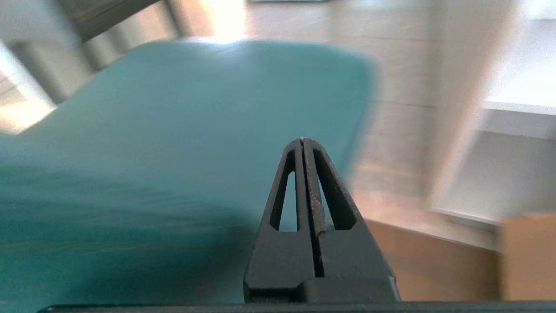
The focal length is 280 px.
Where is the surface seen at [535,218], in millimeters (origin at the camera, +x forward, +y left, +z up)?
(640, -589, -139)

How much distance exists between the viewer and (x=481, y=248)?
75.1 centimetres

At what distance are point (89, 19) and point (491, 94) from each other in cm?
93.7

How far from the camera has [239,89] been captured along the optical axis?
1.051 feet

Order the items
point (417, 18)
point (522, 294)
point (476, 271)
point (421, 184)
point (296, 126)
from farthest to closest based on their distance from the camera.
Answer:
point (417, 18) → point (421, 184) → point (476, 271) → point (522, 294) → point (296, 126)

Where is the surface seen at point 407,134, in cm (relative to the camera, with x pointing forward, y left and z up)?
(108.8, -49.5, 9.4)

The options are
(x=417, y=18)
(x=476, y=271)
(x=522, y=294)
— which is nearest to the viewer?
(x=522, y=294)

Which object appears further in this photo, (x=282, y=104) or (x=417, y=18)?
(x=417, y=18)

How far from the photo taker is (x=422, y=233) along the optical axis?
2.643 ft

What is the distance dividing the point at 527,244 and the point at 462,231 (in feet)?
0.565

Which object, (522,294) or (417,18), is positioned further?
(417,18)

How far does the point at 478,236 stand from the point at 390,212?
0.236m

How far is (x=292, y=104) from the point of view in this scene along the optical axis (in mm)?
279

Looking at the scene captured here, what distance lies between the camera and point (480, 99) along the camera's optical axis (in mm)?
519

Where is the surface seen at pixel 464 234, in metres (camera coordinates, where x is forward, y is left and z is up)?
(0.783, -0.518, -0.213)

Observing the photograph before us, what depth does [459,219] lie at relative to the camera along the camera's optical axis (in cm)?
80.7

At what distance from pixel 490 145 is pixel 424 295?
0.489m

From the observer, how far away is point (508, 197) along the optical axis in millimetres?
718

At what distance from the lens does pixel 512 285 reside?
23.20 inches

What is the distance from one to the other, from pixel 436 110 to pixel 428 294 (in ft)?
2.439

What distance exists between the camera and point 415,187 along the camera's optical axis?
35.98 inches

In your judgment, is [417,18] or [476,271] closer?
[476,271]

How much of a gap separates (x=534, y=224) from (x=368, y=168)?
46.7cm
